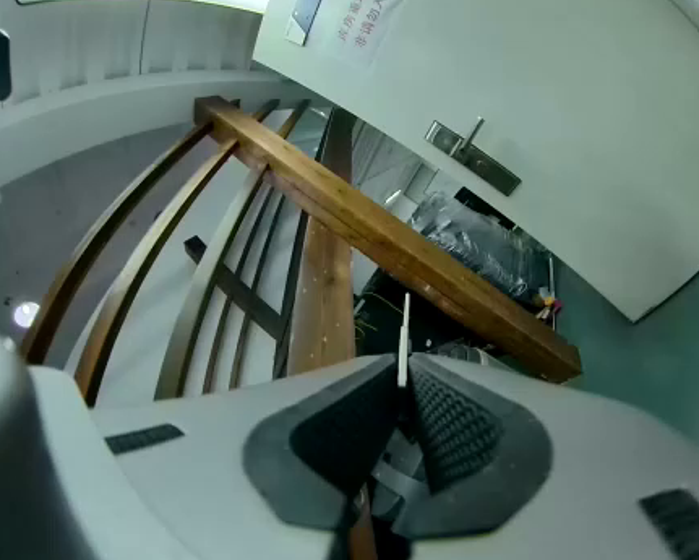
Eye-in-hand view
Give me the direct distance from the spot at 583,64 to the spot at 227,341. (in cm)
~247.1 cm
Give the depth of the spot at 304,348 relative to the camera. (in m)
That's 0.727 m.
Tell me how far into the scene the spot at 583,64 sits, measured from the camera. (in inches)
Close to 11.8 in.
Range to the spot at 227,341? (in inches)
It's about 75.5 in away.
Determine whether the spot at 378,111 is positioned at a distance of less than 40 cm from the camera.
No.
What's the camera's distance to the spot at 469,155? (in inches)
Somewhere near 25.0 in.
